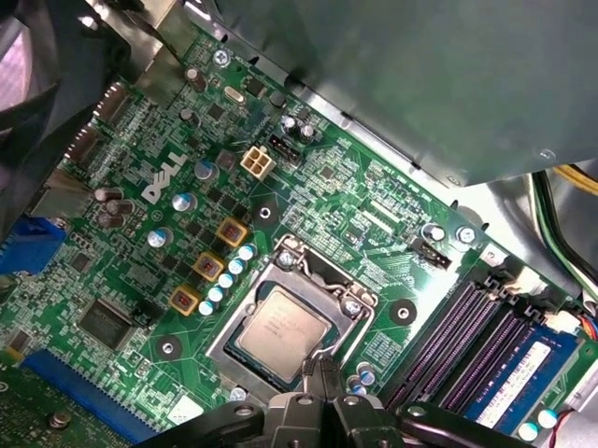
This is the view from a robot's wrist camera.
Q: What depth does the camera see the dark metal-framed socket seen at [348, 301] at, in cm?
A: The depth is 16.4cm.
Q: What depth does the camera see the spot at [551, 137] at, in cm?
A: The depth is 8.8cm.
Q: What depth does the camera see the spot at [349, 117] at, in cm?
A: The depth is 17.1cm.
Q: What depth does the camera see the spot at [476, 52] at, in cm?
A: The depth is 7.9cm.
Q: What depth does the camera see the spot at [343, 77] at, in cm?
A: The depth is 13.7cm.
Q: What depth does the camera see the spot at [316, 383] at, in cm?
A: The depth is 13.2cm.
